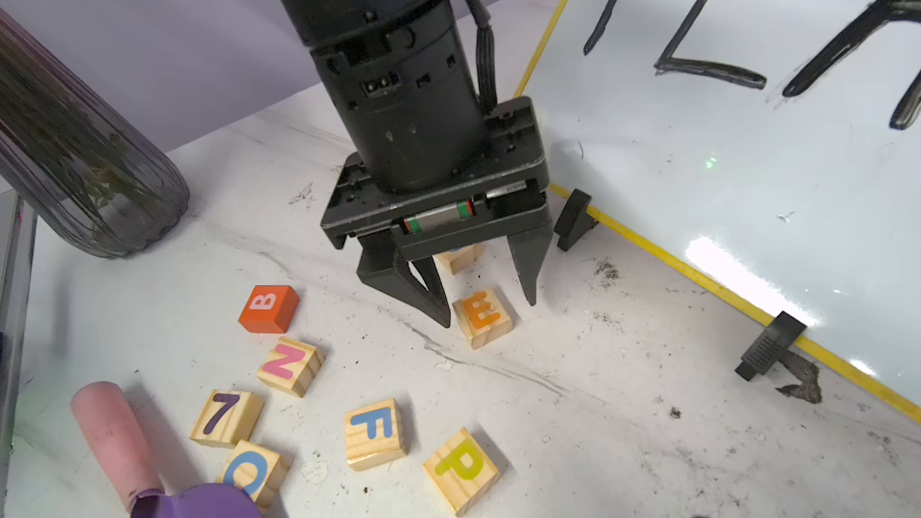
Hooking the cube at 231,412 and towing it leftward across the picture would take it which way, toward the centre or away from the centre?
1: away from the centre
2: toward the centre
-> 1
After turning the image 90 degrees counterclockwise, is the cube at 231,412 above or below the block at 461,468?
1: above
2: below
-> 2
